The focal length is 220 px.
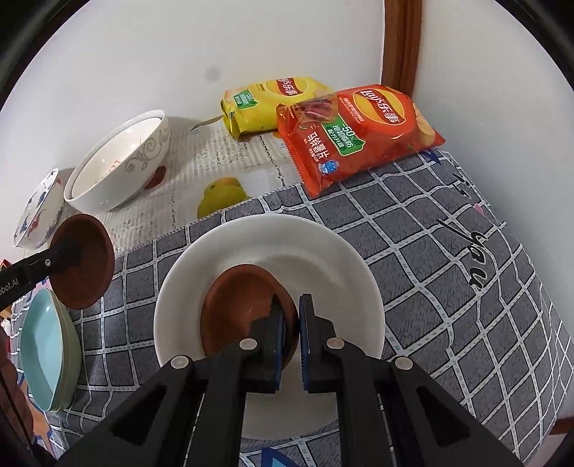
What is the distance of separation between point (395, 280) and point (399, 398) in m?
0.122

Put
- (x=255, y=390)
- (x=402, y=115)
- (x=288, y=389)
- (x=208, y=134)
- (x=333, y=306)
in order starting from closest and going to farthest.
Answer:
(x=255, y=390) < (x=288, y=389) < (x=333, y=306) < (x=402, y=115) < (x=208, y=134)

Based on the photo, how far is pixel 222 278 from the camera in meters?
0.127

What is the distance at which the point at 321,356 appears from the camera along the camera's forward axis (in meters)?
0.074

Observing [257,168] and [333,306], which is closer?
[333,306]

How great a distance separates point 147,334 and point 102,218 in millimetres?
209

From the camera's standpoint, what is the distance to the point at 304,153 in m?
0.196

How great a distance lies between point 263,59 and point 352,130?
0.839 feet

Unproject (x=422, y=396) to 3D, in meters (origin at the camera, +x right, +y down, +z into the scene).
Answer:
(0.042, 0.048, 0.049)

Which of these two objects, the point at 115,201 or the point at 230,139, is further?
the point at 230,139

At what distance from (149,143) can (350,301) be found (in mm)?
265

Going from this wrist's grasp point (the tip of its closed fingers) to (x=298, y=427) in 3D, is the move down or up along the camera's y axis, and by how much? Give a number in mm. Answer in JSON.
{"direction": "down", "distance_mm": 47}

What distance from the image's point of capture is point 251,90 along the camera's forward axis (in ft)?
0.844

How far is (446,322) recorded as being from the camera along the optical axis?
12.5 centimetres

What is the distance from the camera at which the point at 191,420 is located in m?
0.049

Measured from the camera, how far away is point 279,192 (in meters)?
0.216

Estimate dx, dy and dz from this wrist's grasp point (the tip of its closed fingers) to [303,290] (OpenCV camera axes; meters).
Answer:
(0.006, -0.007, 0.012)

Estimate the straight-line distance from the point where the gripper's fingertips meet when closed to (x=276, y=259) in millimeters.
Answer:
31

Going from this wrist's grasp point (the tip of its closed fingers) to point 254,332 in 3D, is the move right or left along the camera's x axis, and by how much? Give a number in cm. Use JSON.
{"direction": "left", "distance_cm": 1.8}

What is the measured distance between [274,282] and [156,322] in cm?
7.1

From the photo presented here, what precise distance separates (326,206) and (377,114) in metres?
0.122

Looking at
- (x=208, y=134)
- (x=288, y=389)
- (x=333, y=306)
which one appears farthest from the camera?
(x=208, y=134)

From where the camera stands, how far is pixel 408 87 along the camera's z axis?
33.8 centimetres

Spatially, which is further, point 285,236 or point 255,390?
point 285,236

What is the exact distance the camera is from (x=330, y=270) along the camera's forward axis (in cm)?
12.7

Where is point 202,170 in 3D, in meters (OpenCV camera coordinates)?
(-0.114, -0.095, 0.255)

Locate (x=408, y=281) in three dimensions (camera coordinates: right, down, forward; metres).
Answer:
(0.092, 0.029, 0.156)
